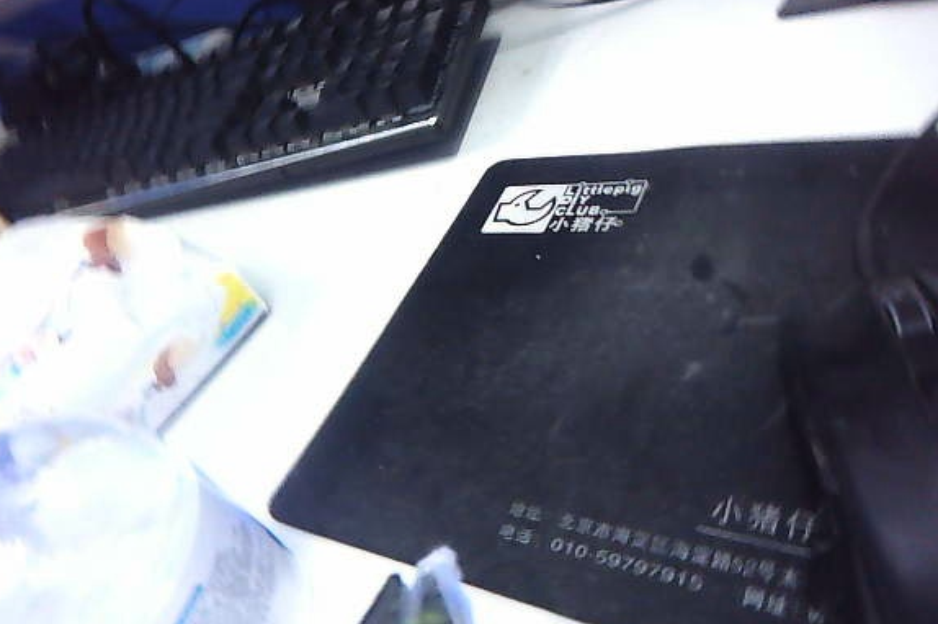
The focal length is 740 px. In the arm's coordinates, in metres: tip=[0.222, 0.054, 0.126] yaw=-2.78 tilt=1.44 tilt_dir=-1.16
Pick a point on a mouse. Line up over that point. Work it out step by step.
Mouse: pixel (912, 432)
Spot straight below the gripper: below the picture
Offset right in the picture ≈ 0.083 m
Offset up in the picture ≈ 0.063 m
Picture right, in the arm's axes = (cos(yaw), sin(yaw)) = (cos(-2.78), sin(-2.78)) = (-0.935, -0.354)
Picture up, in the arm's axes = (-sin(yaw), cos(yaw)) = (0.354, -0.935)
Move = offset right × picture right + offset up × picture up = 0.083 × (-0.935, -0.354) + 0.063 × (0.354, -0.935) = (-0.055, -0.088) m
Goal = tip + move = (0.222, 0.054) + (-0.055, -0.088) = (0.167, -0.034) m
Distance to move = √((-0.055)² + (-0.088)²) = 0.104 m
Lined up before the move (within 0.02 m)? 0.104 ≥ 0.02, so no
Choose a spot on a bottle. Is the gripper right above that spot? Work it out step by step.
Bottle: pixel (79, 559)
Spot straight below the gripper: below the picture
Offset right in the picture ≈ -0.103 m
Offset up in the picture ≈ 0.043 m
Picture right, in the arm's axes = (cos(yaw), sin(yaw)) = (cos(-2.78), sin(-2.78)) = (-0.935, -0.354)
Picture up, in the arm's axes = (-sin(yaw), cos(yaw)) = (0.354, -0.935)
Move = offset right × picture right + offset up × picture up = -0.103 × (-0.935, -0.354) + 0.043 × (0.354, -0.935) = (0.112, -0.004) m
Goal = tip + move = (0.222, 0.054) + (0.112, -0.004) = (0.334, 0.050) m
Distance to move = √(0.112² + (-0.004)²) = 0.112 m
Lined up (within 0.02 m)? 0.112 ≥ 0.02, so no
